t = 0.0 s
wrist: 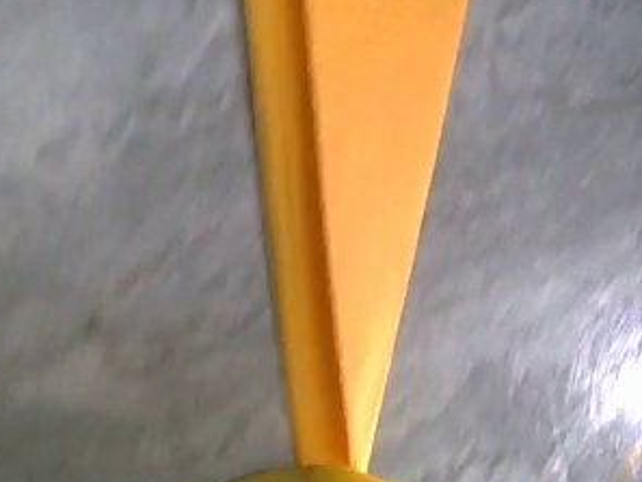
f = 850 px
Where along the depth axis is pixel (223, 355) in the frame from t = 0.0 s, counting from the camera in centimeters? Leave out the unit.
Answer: 8.5
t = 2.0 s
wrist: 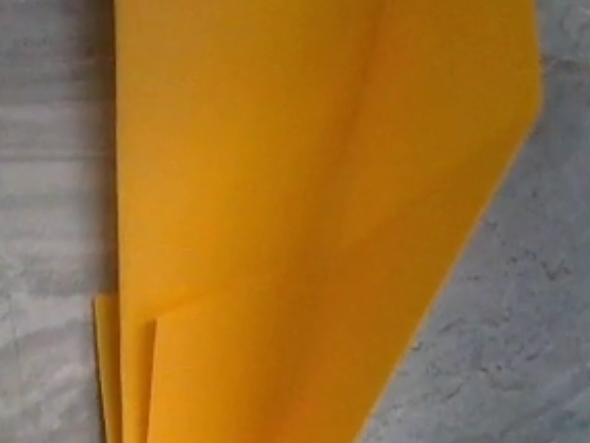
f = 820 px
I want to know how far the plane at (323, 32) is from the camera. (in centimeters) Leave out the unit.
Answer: 13.5
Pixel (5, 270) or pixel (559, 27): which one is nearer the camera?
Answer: pixel (5, 270)
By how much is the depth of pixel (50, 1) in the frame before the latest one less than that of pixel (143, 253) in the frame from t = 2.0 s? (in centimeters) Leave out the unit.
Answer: 5.2
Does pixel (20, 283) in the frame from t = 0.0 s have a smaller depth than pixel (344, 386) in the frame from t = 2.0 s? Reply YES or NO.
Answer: YES
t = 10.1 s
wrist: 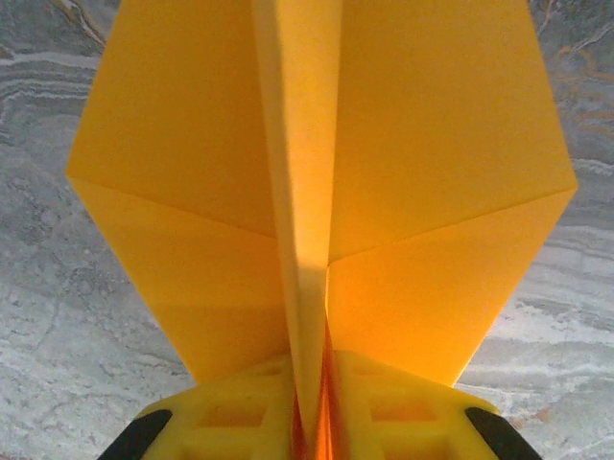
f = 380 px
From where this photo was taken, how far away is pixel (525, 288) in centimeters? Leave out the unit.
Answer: 9.6
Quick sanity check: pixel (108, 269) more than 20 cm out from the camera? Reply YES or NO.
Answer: NO
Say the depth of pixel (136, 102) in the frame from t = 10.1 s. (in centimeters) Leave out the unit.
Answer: 8.2
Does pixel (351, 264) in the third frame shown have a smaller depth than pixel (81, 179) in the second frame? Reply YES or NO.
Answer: YES
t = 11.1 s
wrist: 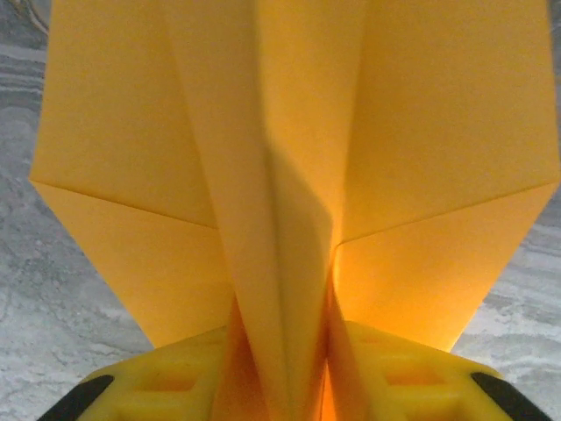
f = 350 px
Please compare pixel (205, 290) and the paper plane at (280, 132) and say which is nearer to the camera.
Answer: paper plane at (280, 132)
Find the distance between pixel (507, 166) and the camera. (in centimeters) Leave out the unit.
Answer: 7.5
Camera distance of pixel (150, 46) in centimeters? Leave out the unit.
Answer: 7.1
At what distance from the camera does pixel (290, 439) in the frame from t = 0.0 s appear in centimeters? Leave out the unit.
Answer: 9.4
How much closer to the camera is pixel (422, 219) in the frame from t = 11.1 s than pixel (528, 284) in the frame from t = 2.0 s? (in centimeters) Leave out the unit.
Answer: 13.0
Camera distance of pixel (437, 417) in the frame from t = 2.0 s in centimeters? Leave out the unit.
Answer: 18.6
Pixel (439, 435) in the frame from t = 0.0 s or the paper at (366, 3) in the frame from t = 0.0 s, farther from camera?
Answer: pixel (439, 435) in the frame from t = 0.0 s
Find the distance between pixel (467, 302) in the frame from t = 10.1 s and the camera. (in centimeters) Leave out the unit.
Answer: 8.6
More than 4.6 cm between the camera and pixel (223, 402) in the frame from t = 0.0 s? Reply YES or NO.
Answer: YES
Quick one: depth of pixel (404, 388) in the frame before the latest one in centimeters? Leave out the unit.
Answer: 7.0
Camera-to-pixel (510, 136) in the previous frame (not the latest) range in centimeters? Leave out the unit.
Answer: 7.8
